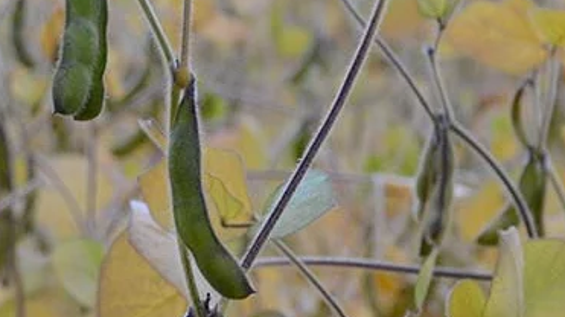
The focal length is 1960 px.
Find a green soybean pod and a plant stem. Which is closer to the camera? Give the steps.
Green soybean pod: pixel (198, 204), depth ≈ 43.3 cm
Plant stem: pixel (335, 101), depth ≈ 48.4 cm
Compare the depths: 43.3 < 48.4
Closer: green soybean pod
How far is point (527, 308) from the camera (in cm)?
54.3
